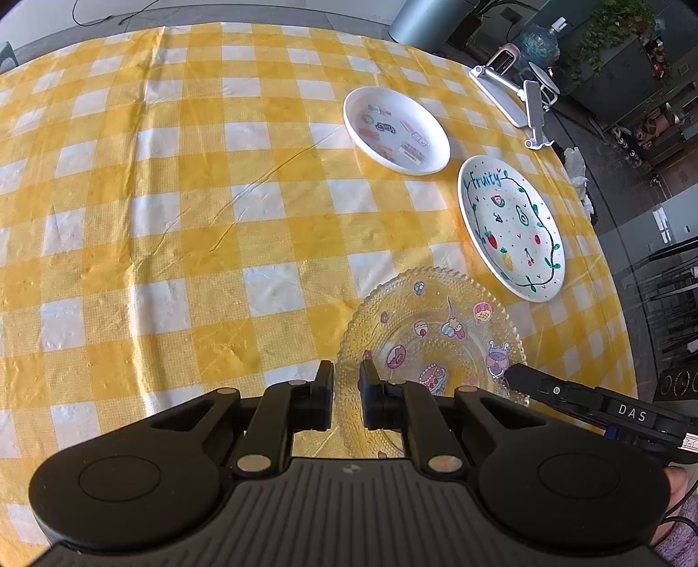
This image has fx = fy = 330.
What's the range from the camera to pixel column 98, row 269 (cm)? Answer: Approximately 13.8 centimeters.
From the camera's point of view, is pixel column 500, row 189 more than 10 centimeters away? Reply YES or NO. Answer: YES.
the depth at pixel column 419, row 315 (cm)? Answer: Approximately 19.1 centimeters.
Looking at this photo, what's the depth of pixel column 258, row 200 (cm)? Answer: Approximately 18.7 centimeters.
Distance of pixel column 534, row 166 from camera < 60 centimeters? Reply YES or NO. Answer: YES.
